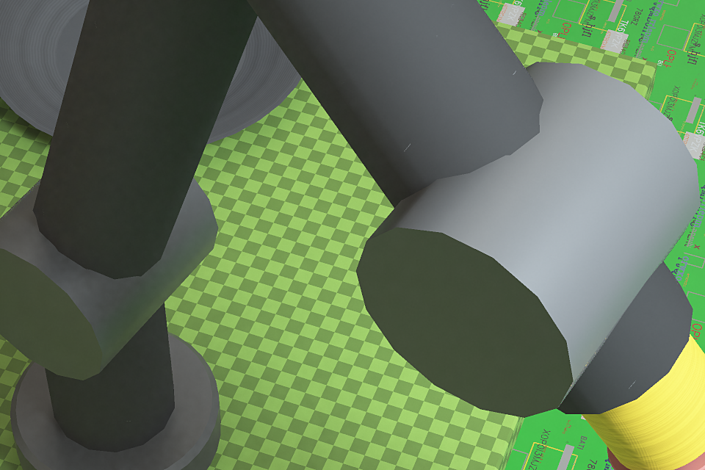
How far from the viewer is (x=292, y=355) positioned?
4.230 ft

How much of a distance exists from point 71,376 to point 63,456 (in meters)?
0.107

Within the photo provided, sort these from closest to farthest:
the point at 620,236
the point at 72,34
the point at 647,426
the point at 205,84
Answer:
the point at 620,236
the point at 647,426
the point at 205,84
the point at 72,34

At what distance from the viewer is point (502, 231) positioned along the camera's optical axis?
2.412ft

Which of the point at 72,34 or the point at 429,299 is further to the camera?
the point at 72,34

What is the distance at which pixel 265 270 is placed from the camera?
4.380 ft

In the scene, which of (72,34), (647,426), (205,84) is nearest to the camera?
(647,426)

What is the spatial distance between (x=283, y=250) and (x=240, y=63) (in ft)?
0.590

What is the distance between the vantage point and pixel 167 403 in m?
1.202

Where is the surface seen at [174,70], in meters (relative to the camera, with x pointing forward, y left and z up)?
(0.889, 0.080, 0.074)

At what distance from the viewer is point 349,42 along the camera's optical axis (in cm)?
76.5

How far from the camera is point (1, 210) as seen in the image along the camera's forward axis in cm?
136.9

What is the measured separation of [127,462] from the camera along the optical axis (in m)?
1.193

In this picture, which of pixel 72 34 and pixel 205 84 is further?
pixel 72 34

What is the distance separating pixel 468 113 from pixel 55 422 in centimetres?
53.1

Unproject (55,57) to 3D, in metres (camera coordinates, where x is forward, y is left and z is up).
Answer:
(1.459, 0.220, 0.131)

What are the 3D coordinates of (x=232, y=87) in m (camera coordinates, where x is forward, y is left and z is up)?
(1.439, 0.088, 0.108)

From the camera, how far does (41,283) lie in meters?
1.051

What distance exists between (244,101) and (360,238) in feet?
0.473

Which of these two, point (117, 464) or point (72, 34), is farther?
point (72, 34)

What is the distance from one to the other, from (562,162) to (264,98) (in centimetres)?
67.7

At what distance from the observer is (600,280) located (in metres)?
0.750

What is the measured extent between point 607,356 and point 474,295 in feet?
0.238
